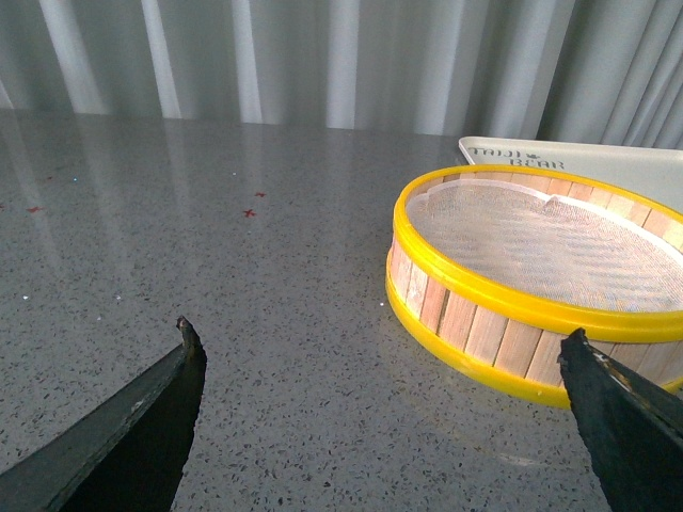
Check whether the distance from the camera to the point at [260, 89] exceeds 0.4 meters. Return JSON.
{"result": true}
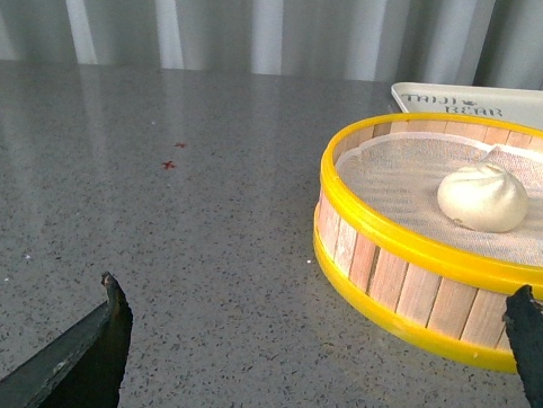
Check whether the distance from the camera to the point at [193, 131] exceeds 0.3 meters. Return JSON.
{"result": true}
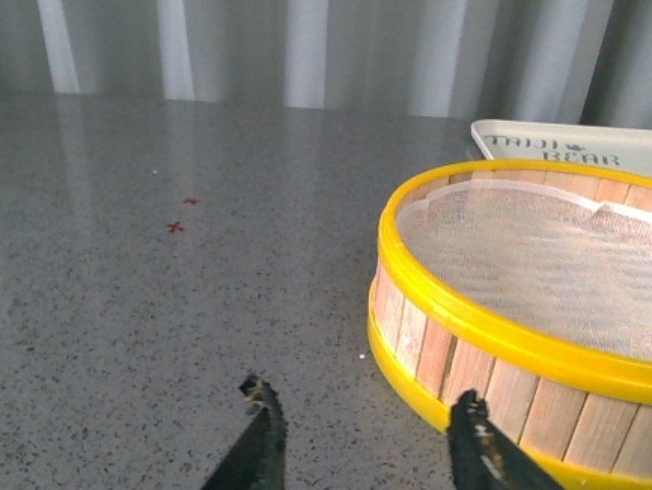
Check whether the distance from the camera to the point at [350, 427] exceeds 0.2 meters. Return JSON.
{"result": true}
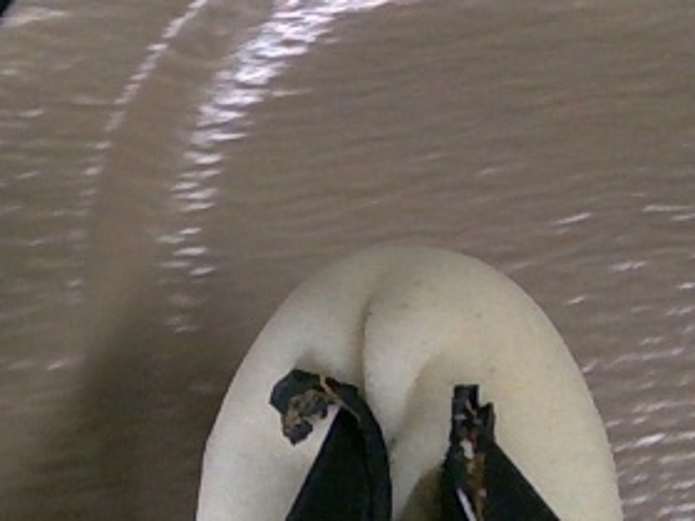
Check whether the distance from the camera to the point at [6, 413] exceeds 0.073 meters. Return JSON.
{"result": true}
